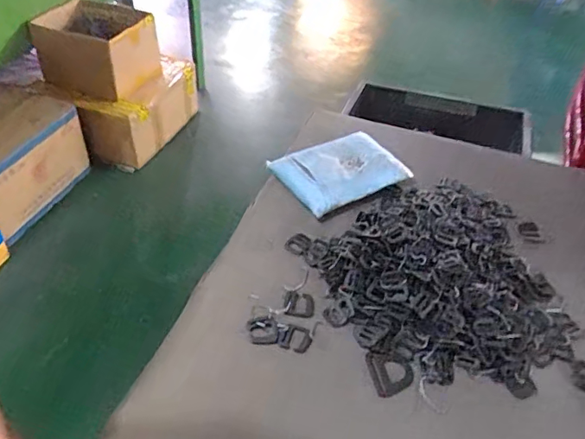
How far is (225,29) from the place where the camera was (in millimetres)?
2522

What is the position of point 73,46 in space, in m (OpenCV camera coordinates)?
(-0.678, -0.535, 1.581)

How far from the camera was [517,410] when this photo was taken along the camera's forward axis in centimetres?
47.6

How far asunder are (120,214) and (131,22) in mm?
675

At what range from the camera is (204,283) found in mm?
562

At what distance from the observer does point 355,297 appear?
548 mm

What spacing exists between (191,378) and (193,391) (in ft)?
0.04

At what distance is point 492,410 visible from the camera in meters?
0.47

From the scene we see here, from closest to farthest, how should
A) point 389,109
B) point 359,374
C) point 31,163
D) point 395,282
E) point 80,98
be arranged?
1. point 359,374
2. point 395,282
3. point 389,109
4. point 31,163
5. point 80,98

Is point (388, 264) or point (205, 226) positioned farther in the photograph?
point (205, 226)

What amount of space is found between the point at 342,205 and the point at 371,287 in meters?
0.14

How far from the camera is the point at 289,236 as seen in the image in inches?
24.69

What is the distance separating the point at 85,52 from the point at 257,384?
142.8 cm

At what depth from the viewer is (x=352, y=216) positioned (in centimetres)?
64.0

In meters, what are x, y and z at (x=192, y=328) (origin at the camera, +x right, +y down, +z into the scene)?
(-0.101, 0.110, 0.515)

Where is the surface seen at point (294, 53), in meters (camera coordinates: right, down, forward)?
(0.009, -0.859, 2.643)

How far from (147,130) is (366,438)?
1378 millimetres

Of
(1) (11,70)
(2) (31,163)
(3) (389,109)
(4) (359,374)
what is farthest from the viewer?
(1) (11,70)

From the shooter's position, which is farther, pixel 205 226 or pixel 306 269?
pixel 205 226

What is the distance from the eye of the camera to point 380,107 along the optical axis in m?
1.06

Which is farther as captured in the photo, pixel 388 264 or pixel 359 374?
pixel 388 264

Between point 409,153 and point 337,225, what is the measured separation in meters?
0.27

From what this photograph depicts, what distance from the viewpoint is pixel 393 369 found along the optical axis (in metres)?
0.50
